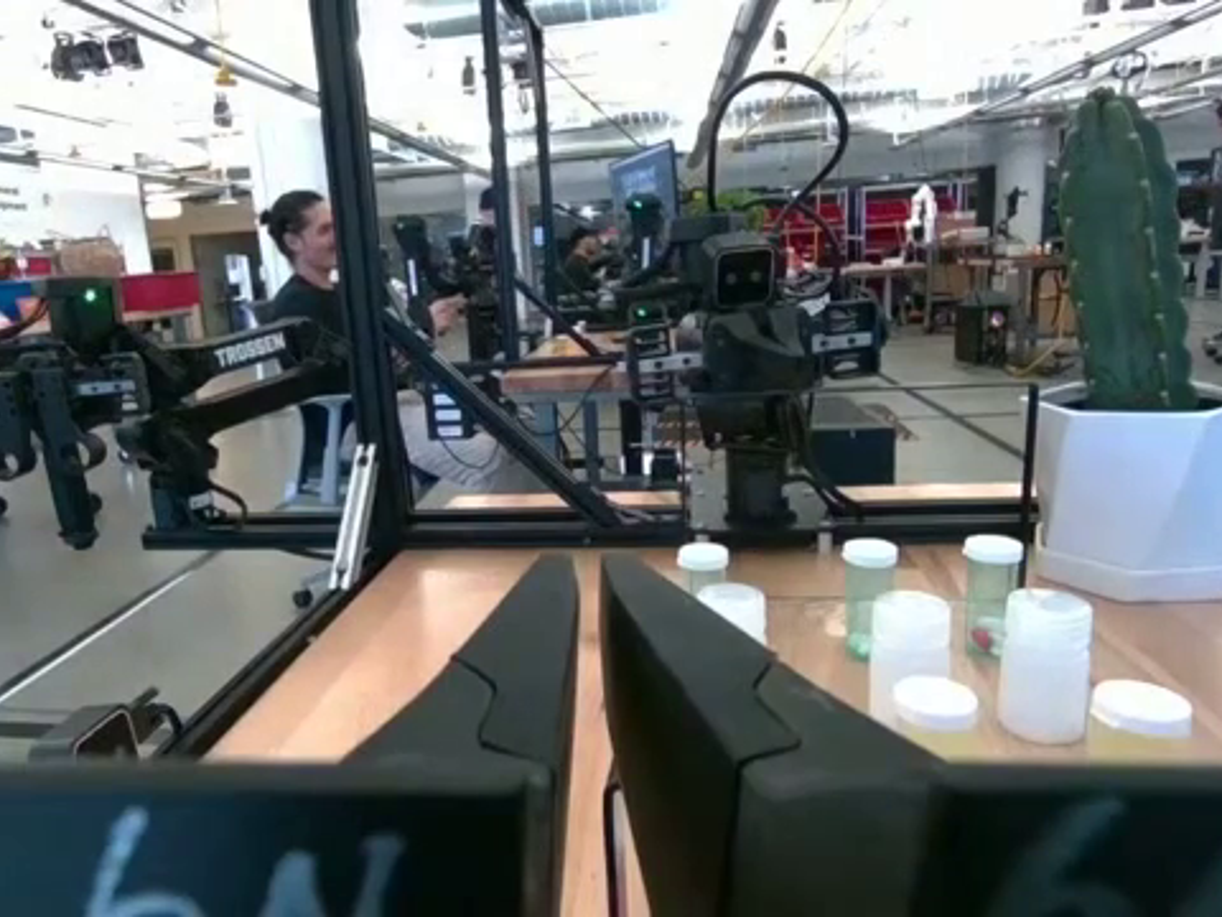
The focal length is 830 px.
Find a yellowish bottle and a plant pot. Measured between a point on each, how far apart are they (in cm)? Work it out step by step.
Yellowish bottle: at (1139, 729), depth ≈ 27.3 cm
Plant pot: at (1144, 475), depth ≈ 57.0 cm
Gap in the image plane ≈ 24.1 cm
Depth gap = 57.0 − 27.3 = 29.7 cm
Total distance = √(gap in the image plane² + depth gap²) = √(24.1² + 29.7²) = 38.2 cm
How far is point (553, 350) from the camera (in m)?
2.483
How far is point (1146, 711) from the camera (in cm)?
27.3
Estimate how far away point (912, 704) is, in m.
0.288
